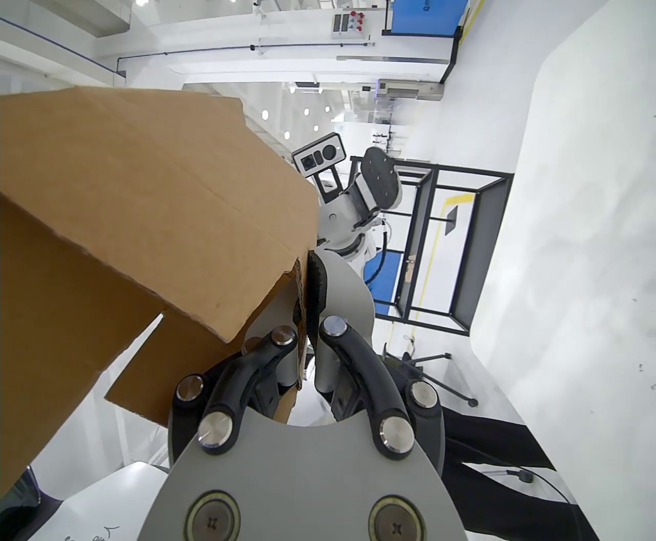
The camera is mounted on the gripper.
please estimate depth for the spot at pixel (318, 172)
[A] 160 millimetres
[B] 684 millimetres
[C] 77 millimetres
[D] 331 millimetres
[D] 331 millimetres
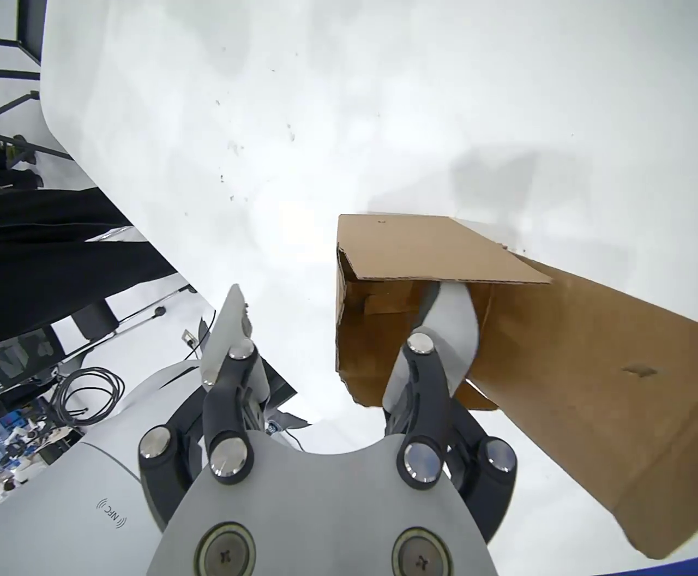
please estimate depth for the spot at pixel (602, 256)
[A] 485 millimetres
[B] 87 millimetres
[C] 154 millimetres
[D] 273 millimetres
[C] 154 millimetres
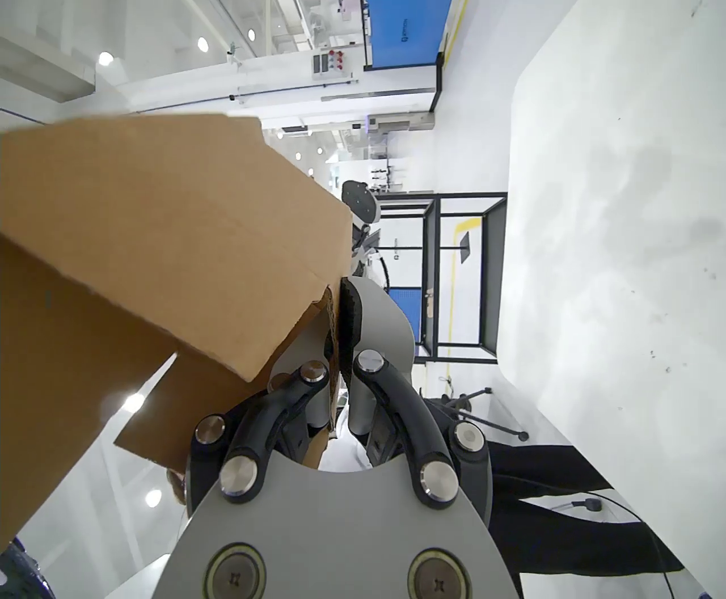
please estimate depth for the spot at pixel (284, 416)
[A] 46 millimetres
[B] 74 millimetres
[B] 74 millimetres
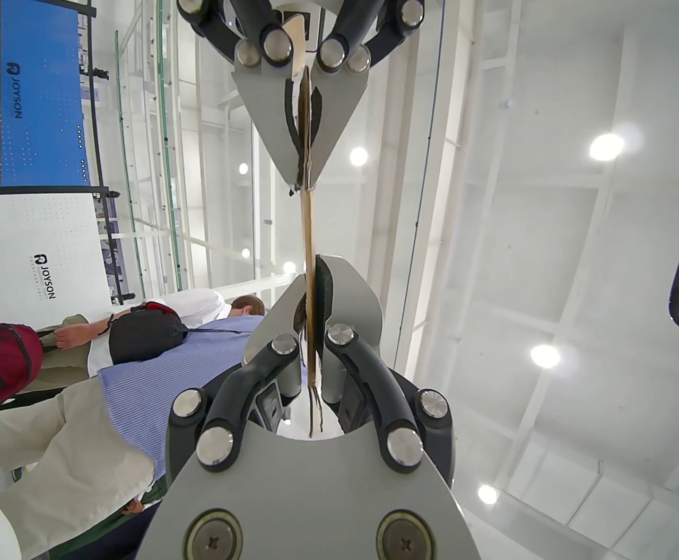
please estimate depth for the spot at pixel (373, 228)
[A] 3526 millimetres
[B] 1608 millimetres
[A] 3526 millimetres
